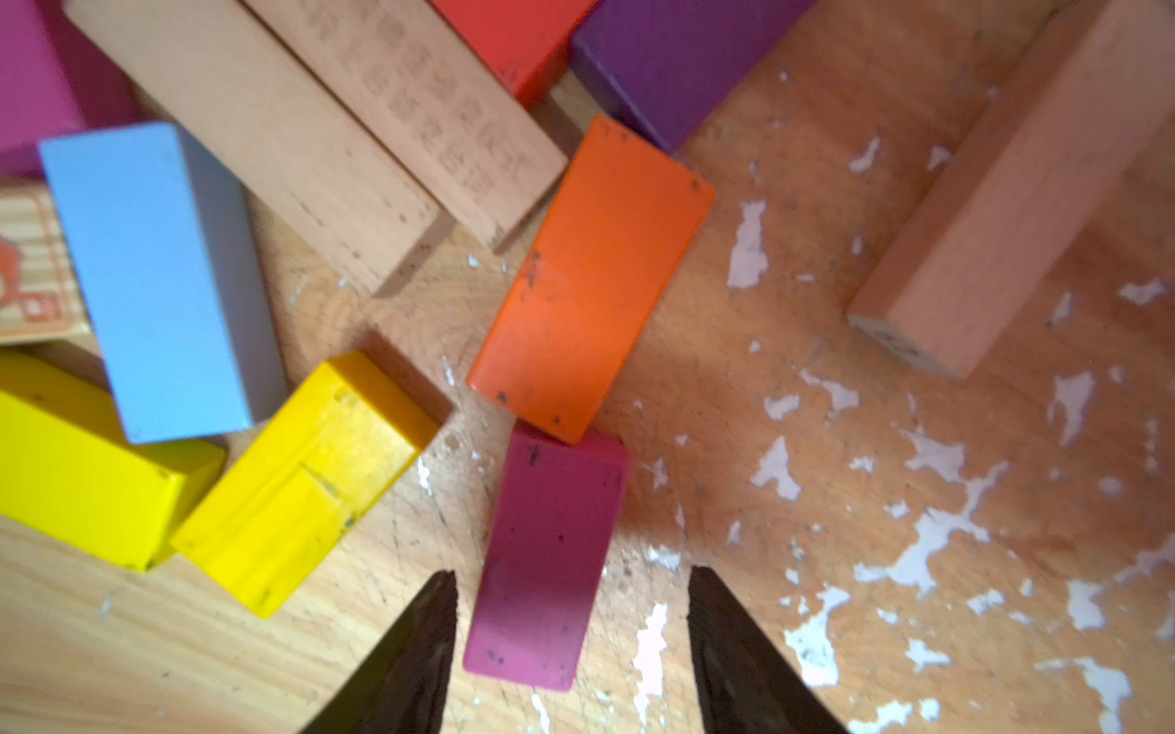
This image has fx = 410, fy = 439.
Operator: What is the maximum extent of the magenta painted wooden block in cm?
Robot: I'd guess 5.6cm.
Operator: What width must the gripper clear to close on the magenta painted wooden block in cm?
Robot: roughly 2.7cm
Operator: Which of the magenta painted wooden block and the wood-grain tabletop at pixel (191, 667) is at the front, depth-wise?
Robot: The closer one is the magenta painted wooden block.
